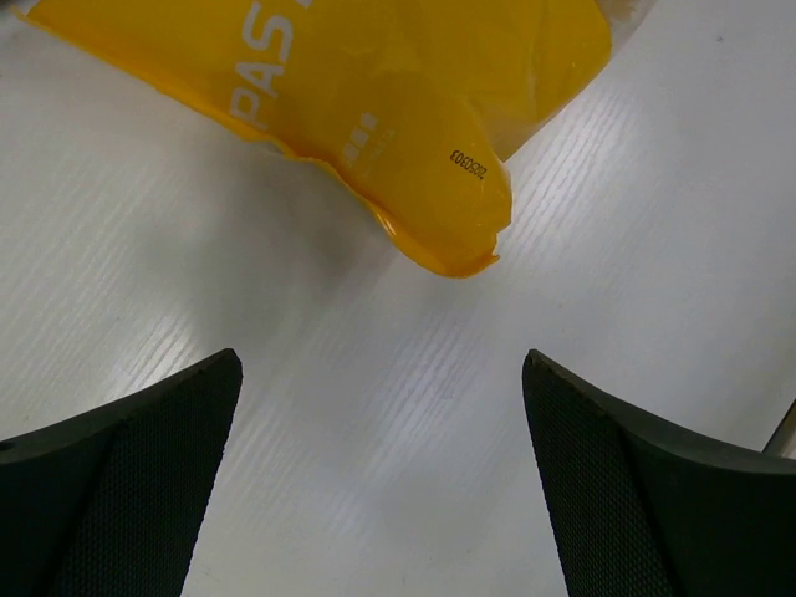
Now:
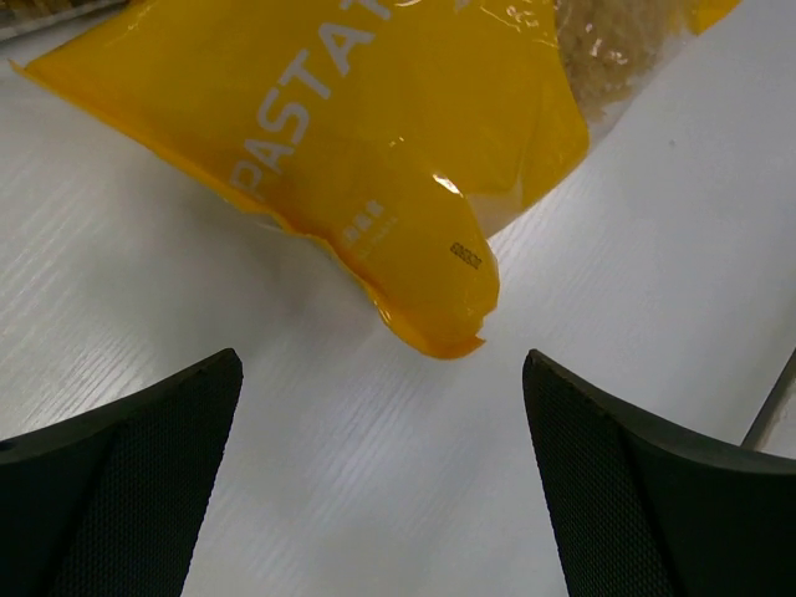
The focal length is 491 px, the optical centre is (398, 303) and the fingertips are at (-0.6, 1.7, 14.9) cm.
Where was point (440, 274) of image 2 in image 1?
[443, 185]
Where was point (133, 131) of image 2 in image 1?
[132, 67]
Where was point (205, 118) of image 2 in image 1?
[196, 45]
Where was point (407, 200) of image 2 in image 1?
[401, 109]
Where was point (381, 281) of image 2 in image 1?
[385, 200]
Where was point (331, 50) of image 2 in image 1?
out of view
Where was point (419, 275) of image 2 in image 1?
[422, 188]
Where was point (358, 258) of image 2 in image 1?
[361, 177]
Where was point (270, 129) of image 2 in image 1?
[257, 48]
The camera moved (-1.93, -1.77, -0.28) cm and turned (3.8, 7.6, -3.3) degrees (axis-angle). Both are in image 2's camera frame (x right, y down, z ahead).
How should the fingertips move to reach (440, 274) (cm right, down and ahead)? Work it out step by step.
In image 1: (443, 185)
Lens distortion: small
Corrected for the turn = (443, 185) rotated by (-3.8, -7.6, 3.3) degrees = (383, 220)
Disparity in x = 383 - 440 = -57 px
Pixels from centre = 383 - 398 = -15 px
Depth = (focal length · move right - pixels from centre · move ahead) / disparity = (491 · (-1.93) - (-15) · (-0.28)) / (-57) = (-947.63 - 4.2) / (-57) = -951.83 / (-57) = 16.7 cm
Right of the camera = (x - centre x) · depth / focal length = (440 - 398) · 16.7 / 491 = 1.4 cm
Down from the camera = (y - centre y) · depth / focal length = (274 - 303) · 16.7 / 491 = -1.0 cm
From the fingertips = (right, down, depth) - fingertips = (1.4, -1.0, 16.7) - (-0.6, 1.7, 14.9) = (2.0, -2.7, 1.8) cm
Between the fingers? no
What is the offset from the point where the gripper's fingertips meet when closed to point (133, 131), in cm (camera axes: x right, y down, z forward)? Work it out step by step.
In image 1: (132, 67)
Lens distortion: small
Corrected for the turn = (132, 67) rotated by (-3.8, -7.6, 3.3) degrees = (66, 71)
Disparity in x = 66 - 133 = -67 px
Pixels from centre = 66 - 398 = -332 px
Depth = (focal length · move right - pixels from centre · move ahead) / disparity = (491 · (-1.93) - (-332) · (-0.28)) / (-67) = (-947.63 - 92.96) / (-67) = -1040.59 / (-67) = 15.5 cm
Right of the camera ≈ -8.5 cm
Down from the camera ≈ -5.5 cm
From the fingertips = (right, down, depth) - fingertips = (-8.5, -5.5, 15.5) - (-0.6, 1.7, 14.9) = (-7.9, -7.2, 0.6) cm
Between the fingers? no
